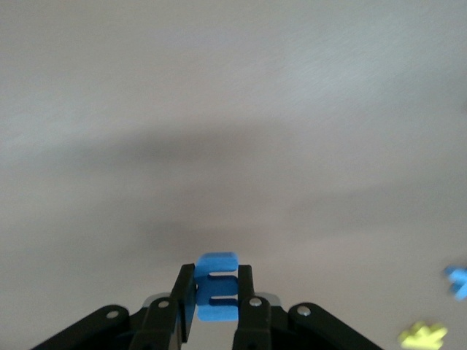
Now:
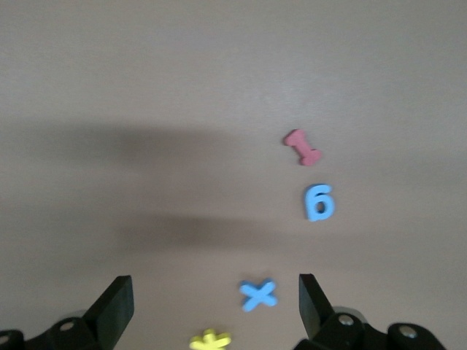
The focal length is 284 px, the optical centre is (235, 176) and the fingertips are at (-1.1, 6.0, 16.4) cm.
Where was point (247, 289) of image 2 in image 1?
[458, 275]
